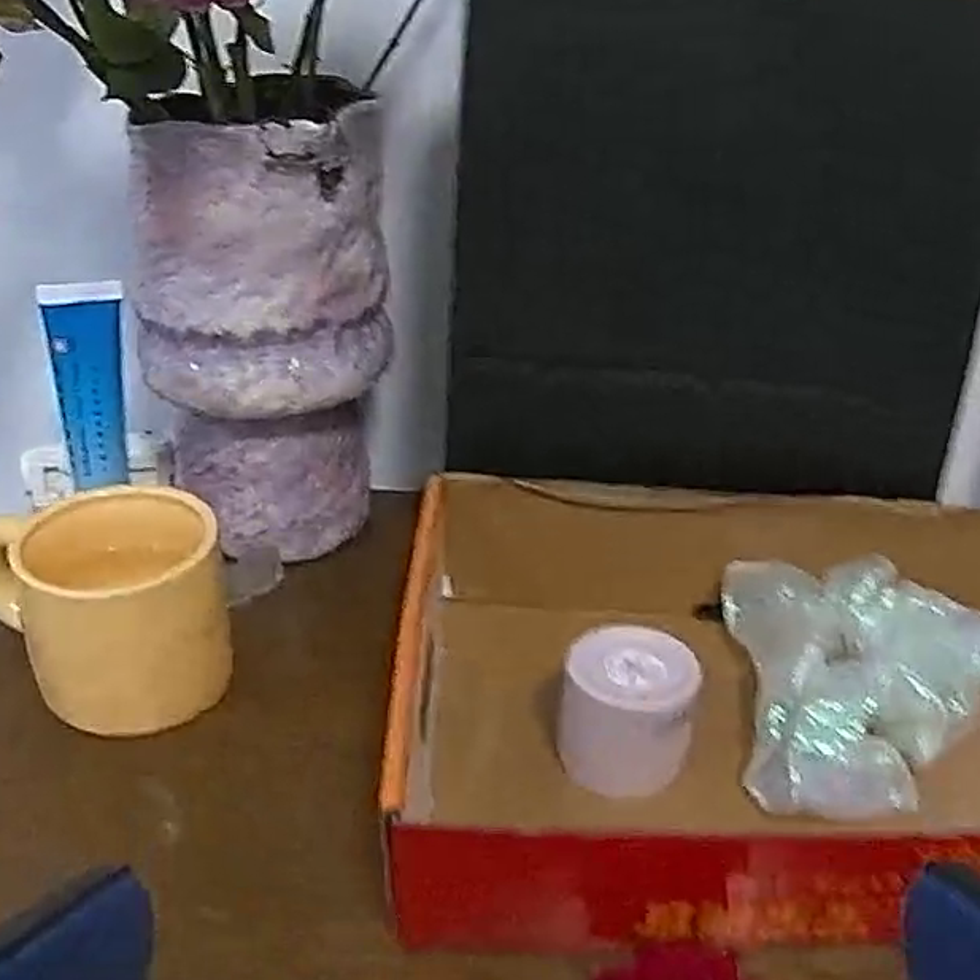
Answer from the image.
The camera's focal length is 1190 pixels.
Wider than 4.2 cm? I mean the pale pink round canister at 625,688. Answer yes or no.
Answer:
Yes
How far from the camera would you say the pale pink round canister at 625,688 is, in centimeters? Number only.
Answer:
47.3
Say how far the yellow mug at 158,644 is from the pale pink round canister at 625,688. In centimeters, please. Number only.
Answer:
19.7
